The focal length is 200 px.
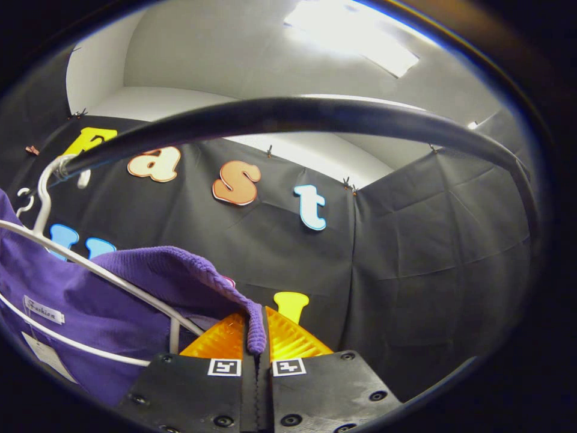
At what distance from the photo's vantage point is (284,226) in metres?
0.86

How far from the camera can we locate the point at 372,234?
103.6 centimetres

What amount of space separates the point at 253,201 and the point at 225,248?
0.904ft

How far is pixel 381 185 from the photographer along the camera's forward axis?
3.748ft

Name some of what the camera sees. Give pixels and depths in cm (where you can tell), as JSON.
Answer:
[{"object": "garment", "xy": [73, 294]}, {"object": "rail", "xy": [289, 117], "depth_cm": 5.8}]

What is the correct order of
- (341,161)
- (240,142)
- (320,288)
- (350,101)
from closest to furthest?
(350,101) → (320,288) → (240,142) → (341,161)

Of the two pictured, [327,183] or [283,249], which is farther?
[327,183]

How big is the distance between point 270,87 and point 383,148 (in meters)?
1.69

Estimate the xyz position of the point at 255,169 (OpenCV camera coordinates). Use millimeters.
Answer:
(-159, -262, 914)

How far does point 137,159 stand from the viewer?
61.3 cm

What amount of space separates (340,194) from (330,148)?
0.89m

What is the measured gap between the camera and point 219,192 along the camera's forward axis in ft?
2.49

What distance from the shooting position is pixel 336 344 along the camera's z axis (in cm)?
73.1

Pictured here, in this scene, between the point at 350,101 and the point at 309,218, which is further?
the point at 309,218

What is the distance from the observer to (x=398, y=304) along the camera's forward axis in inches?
27.73

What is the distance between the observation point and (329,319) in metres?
0.77

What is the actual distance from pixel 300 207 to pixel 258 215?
0.24 metres

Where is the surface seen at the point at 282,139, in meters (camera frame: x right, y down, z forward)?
(-0.031, -0.730, 1.491)
